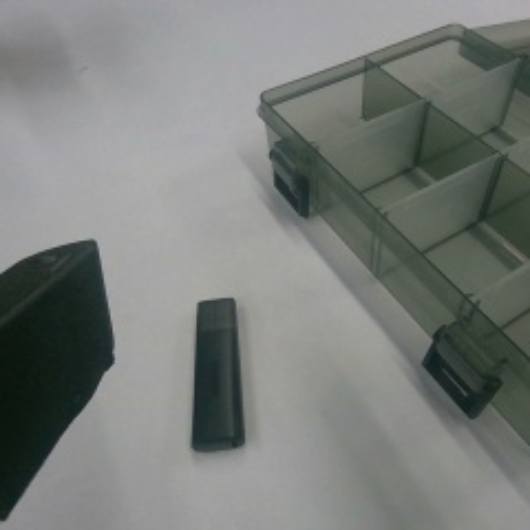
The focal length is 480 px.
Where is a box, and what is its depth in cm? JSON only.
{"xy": [482, 208], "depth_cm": 22.2}
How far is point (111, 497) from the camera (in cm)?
16.1
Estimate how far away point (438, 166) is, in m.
0.241
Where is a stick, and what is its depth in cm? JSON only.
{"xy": [217, 372], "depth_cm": 17.9}
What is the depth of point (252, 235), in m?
0.233
